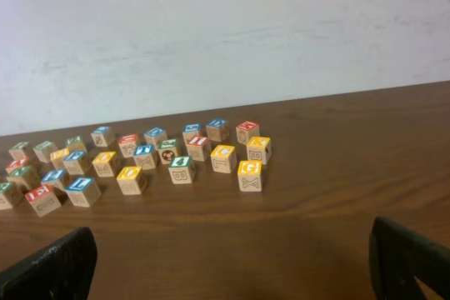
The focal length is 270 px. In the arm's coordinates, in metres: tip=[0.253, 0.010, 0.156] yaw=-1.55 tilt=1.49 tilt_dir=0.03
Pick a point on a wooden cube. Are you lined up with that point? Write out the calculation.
Wooden cube: pixel (224, 153)
Spot straight below the gripper: below the image
Error right in the image ≈ -0.022 m
Error up in the image ≈ 0.278 m
Image right, in the arm's axes = (cos(yaw), sin(yaw)) = (cos(-1.55), sin(-1.55)) = (0.021, -1.000)
Image up, in the arm's axes = (-sin(yaw), cos(yaw)) = (1.000, 0.021)
Move = error right · image right + error up · image up = -0.022 · (0.021, -1.000) + 0.278 · (1.000, 0.021) = (0.278, 0.028) m
New position = tip + move = (0.253, 0.010) + (0.278, 0.028) = (0.531, 0.038) m
Distance to move = √(0.278² + 0.028²) = 0.279 m
Lined up (within 0.02 m)? 0.279 ≥ 0.02, so no
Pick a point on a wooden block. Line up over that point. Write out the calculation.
Wooden block: pixel (4, 196)
Spot straight below the gripper: below the image
Error right in the image ≈ -0.353 m
Error up in the image ≈ 0.243 m
Image right, in the arm's axes = (cos(yaw), sin(yaw)) = (cos(-1.55), sin(-1.55)) = (0.021, -1.000)
Image up, in the arm's axes = (-sin(yaw), cos(yaw)) = (1.000, 0.021)
Move = error right · image right + error up · image up = -0.353 · (0.021, -1.000) + 0.243 · (1.000, 0.021) = (0.236, 0.358) m
New position = tip + move = (0.253, 0.010) + (0.236, 0.358) = (0.489, 0.368) m
Distance to move = √(0.236² + 0.358²) = 0.429 m
Lined up before the move (within 0.02 m)? 0.429 ≥ 0.02, so no
